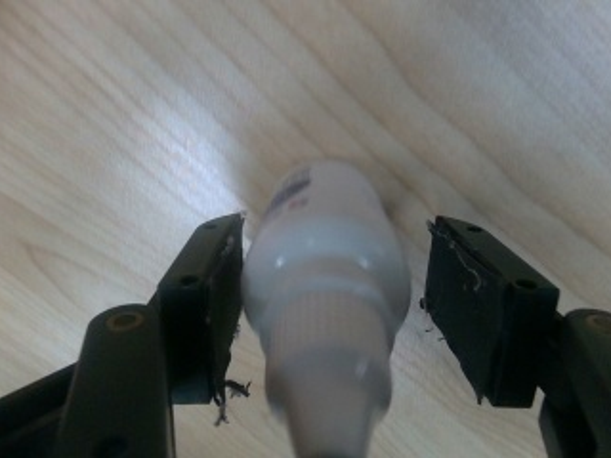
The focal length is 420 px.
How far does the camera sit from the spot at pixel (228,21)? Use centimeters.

Estimated at 10.3 cm.

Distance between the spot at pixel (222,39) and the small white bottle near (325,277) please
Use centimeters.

Around 7.0 cm, point to point.

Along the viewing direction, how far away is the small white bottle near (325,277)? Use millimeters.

It's 70 mm away.

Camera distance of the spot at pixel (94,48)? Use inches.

I'd say 4.2 in.

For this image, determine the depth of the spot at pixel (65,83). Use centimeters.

10.9 cm.

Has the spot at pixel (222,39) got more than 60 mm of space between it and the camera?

yes

